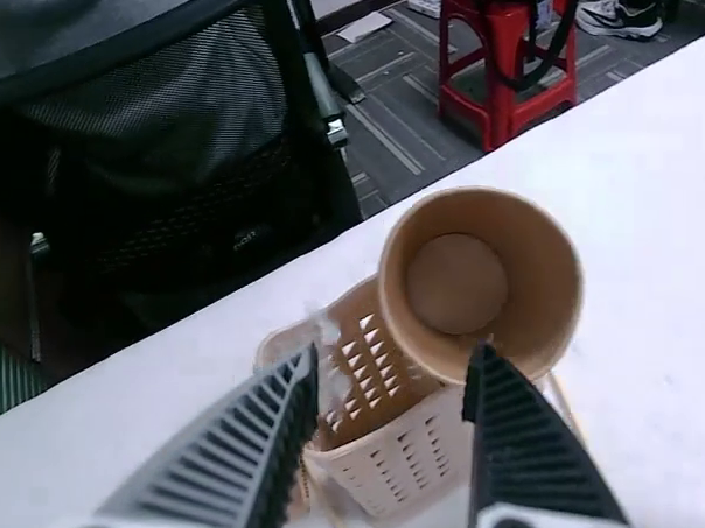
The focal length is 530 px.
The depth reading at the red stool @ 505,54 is 1.278 metres.
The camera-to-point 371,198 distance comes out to 1.495 metres.
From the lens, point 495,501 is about 0.086 metres away.
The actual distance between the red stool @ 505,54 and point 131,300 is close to 1.013 metres.
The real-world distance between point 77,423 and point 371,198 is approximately 1.158 metres.
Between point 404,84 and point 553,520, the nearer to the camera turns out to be point 553,520.
